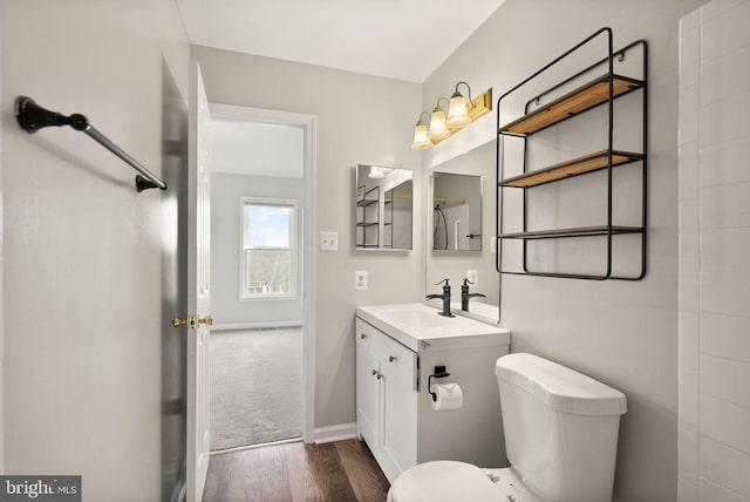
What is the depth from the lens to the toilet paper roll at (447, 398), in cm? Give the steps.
Opposite edges: (431, 397), (463, 397)
Physical span across the view ~ 12.6 cm
Span in the image = 463 - 431 = 32 px
Focal length ~ 360 px
Depth = focal length * physical span / span in the image = 360 * 12.6 / 32 = 141.8 cm
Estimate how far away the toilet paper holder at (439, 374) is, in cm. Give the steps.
Opposite edges: (444, 365), (429, 394)
Physical span across the view ~ 13.9 cm
Span in the image = sqrt((444 - 429)**2 + (394 - 365)**2) = 33 px
Depth = focal length * physical span / span in the image = 360 * 13.9 / 33 = 151.6 cm
